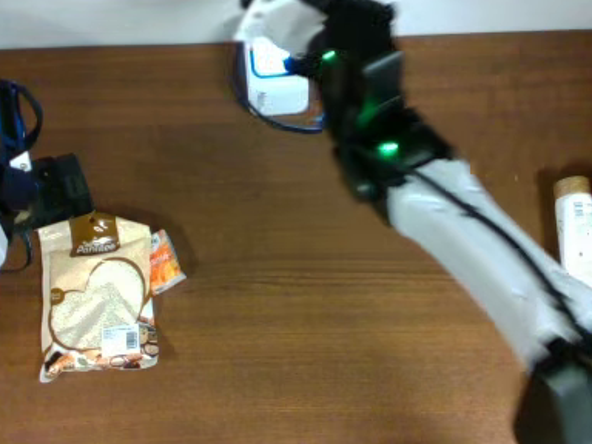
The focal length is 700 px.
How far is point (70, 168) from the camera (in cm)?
74.6
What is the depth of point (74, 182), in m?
0.741
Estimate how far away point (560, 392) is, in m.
0.451
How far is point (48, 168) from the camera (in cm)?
71.7
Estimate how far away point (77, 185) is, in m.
0.741
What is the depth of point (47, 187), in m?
0.717
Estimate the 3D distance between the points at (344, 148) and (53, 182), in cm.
30.7
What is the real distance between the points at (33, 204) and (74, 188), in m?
0.092
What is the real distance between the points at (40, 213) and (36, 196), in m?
0.046
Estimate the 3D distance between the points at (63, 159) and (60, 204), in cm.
5.6
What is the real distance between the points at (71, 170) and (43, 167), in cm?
3.6
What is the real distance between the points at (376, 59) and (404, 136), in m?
0.079
